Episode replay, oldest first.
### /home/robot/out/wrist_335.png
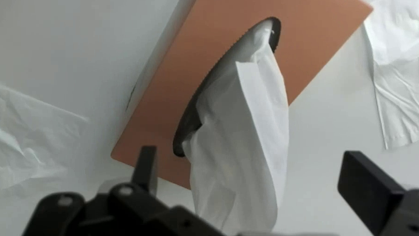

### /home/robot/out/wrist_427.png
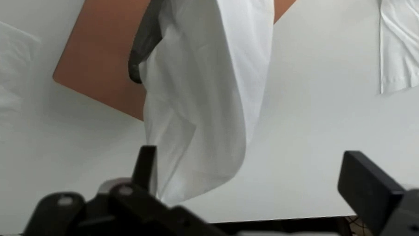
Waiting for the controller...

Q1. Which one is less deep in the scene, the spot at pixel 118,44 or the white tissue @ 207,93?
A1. The white tissue @ 207,93

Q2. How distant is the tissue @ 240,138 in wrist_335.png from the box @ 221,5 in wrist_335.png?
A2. 9.8 centimeters

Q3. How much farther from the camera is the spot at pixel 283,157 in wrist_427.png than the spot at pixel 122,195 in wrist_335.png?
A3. 42.9 centimeters

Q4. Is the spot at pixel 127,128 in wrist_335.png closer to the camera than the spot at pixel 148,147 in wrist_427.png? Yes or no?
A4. No

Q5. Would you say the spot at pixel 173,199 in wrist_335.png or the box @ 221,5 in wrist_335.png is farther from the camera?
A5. The spot at pixel 173,199 in wrist_335.png

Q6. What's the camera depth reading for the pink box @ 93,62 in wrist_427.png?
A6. 25.7 centimeters

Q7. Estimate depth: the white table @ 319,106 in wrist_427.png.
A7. 46.2 centimeters

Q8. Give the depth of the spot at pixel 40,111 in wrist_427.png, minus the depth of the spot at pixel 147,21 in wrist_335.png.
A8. 8.5 centimeters

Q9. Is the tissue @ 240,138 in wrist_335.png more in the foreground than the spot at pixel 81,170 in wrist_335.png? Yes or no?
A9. Yes

